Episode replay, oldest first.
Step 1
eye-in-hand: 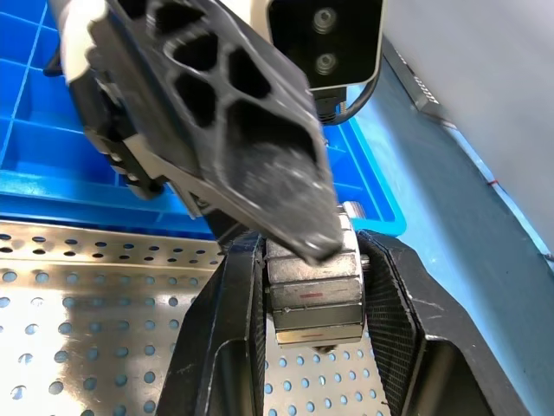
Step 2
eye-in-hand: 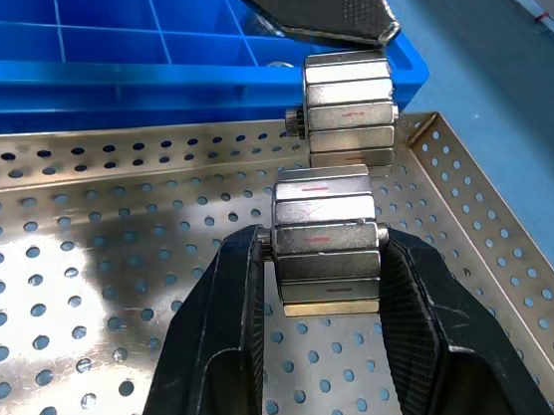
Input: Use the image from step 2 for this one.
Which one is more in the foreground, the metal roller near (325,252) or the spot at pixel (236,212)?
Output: metal roller near (325,252)
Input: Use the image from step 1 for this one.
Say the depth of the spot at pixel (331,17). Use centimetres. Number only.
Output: 11.2
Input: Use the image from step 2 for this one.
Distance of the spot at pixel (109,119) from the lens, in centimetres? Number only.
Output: 21.0
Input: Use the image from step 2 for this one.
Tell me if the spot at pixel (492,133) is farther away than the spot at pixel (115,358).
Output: yes
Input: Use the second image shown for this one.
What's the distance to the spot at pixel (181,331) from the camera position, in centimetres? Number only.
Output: 6.4
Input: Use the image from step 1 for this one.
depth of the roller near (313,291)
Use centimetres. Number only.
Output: 7.9
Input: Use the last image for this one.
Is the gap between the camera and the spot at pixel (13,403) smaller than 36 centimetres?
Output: yes
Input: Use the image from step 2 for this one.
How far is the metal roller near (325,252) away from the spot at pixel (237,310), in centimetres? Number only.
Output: 2.4
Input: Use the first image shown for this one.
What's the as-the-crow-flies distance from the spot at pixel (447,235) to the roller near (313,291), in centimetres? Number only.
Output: 43.2
